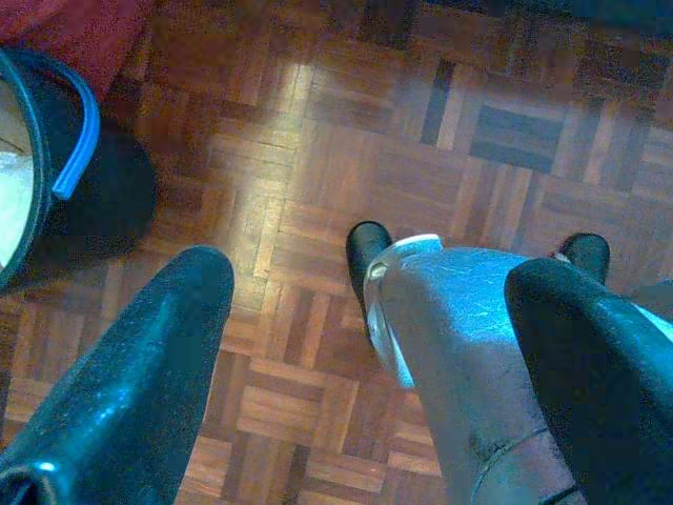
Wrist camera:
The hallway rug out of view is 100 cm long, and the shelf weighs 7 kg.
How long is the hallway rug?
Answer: 100 cm
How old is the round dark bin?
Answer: I can't tell its age from the photo.
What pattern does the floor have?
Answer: parquet blocks of wooden strips
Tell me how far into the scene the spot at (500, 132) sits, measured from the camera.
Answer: 61.6 cm
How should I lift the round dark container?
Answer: keep it upright so nothing spills
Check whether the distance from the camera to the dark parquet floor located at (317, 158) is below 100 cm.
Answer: yes
